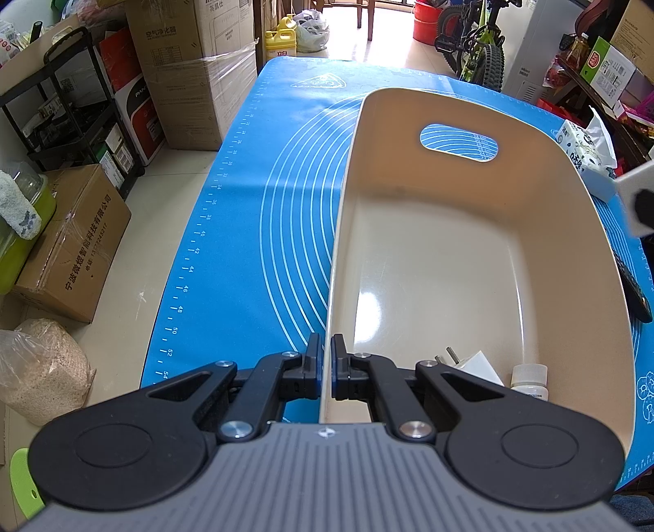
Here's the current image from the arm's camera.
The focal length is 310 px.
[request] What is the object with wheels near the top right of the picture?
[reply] A bicycle
[request] Please report the distance between the lens and the blue mat at (262, 229).
[reply] 28.4 cm.
[request] Tell me which of the beige plastic bin at (482, 262) and the white plug at (476, 362) is more distant from the lens.
[reply] The beige plastic bin.
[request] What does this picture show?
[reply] A black and grey gripper is held over a beige plastic bin on a blue mat in a cluttered room.
[request] From the white plug at (476, 362), how far is the blue mat at (262, 229)?
[reply] 21.7 cm.
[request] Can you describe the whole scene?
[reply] A beige bin holding a small white bottle and a white plug sits on a blue mat printed with white lines and numbers, with a dark gripper in the foreground. Around it is a cluttered room with cardboard boxes and a black rack on the left. A bicycle stands in the background, and more boxes and packages are piled on the right.
